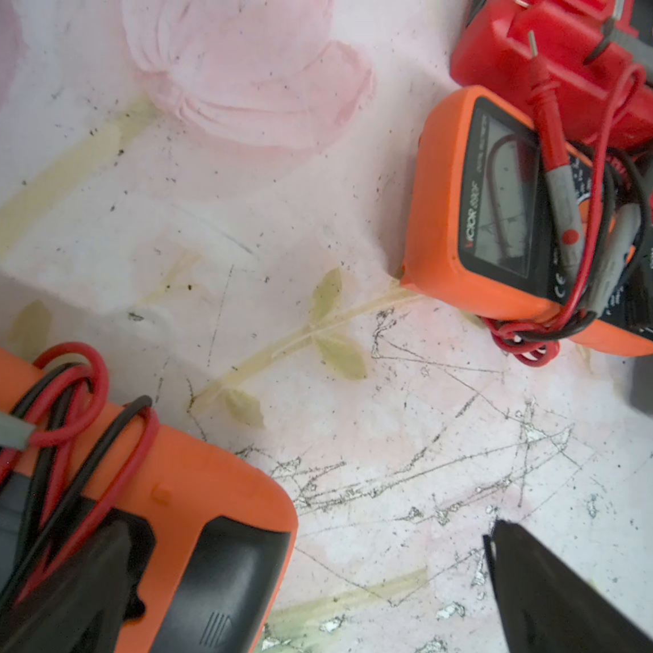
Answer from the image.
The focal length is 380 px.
Aligning the TCP with the orange multimeter at pixel (x=479, y=261) requires a shift to the right.
In my own camera frame, to point at the orange multimeter at pixel (x=479, y=261) I have to go up.
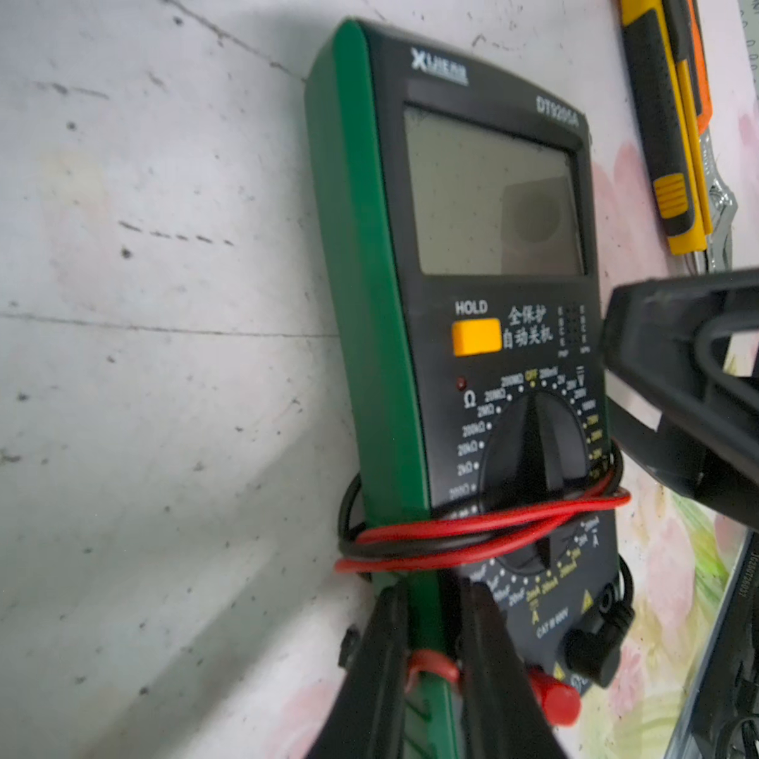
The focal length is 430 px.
In my own camera frame, to point at the green meter I have to go up.
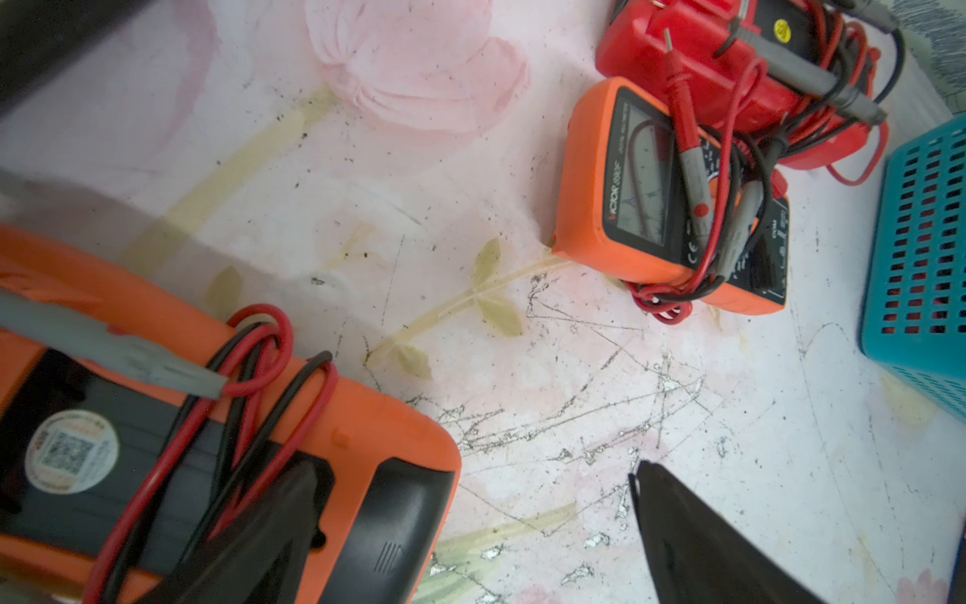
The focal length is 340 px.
In my own camera frame, to point at the orange multimeter at pixel (x=625, y=231) I have to go up.
